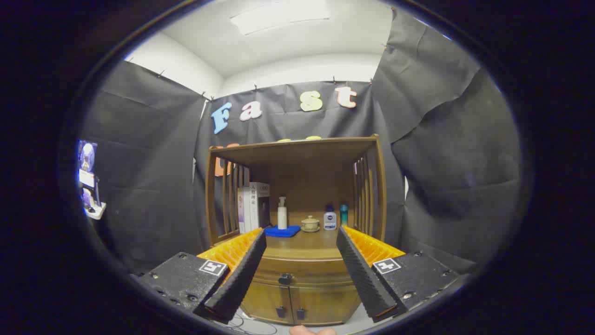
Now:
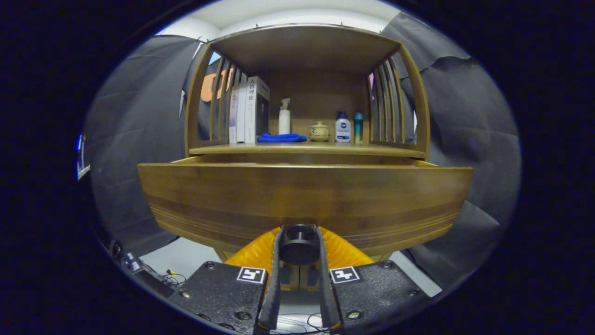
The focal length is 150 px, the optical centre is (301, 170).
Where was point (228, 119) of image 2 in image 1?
[238, 215]
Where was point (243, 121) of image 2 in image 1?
[249, 220]
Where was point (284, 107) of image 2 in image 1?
[281, 204]
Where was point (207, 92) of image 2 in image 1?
[218, 169]
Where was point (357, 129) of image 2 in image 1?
[343, 217]
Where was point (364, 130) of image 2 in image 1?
[349, 217]
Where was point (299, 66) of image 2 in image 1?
[292, 163]
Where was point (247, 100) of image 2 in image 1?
[251, 204]
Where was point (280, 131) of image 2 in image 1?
[279, 224]
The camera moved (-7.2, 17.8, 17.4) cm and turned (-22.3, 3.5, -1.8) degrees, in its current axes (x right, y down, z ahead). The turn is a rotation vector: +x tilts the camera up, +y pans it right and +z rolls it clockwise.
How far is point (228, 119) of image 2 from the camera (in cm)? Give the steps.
In image 1: (238, 215)
Lens distortion: too large to triangulate
Depth by eye ≈ 43.4 cm
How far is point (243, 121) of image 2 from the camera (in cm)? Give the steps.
In image 1: (249, 220)
Lens distortion: too large to triangulate
Depth by eye ≈ 43.5 cm
